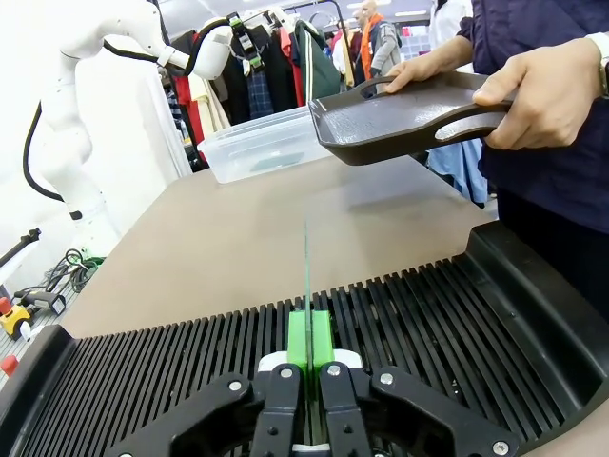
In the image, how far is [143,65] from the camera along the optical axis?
5.769 ft

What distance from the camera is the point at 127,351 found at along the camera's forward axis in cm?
27.5

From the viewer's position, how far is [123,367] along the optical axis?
255 millimetres

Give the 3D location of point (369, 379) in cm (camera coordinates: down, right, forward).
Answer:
(4.6, 2.1, 10.2)

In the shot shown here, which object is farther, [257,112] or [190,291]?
[257,112]

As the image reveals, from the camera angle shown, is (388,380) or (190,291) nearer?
(388,380)

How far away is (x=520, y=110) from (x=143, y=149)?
1948 mm

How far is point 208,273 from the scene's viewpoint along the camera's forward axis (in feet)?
1.345

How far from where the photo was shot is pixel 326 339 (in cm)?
12.6

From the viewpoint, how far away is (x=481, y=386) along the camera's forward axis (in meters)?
0.172

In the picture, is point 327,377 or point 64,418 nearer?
point 327,377

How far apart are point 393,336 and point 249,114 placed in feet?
6.085

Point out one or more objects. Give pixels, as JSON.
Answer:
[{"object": "board", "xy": [306, 276]}]

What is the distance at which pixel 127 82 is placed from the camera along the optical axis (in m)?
1.611

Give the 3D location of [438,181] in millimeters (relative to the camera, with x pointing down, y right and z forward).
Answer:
(-82, 201, 487)

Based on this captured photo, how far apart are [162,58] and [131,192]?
4.244 feet

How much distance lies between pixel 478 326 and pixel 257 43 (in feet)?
2.417

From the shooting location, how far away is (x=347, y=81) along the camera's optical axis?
10.478 ft
